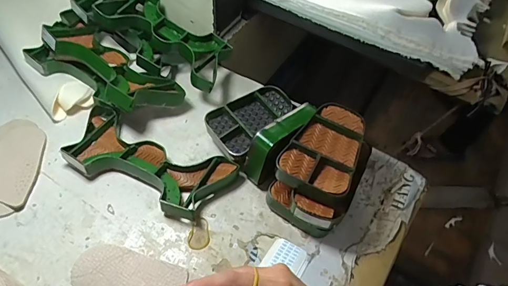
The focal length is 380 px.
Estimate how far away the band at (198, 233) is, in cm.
55.1
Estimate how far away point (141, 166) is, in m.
0.583
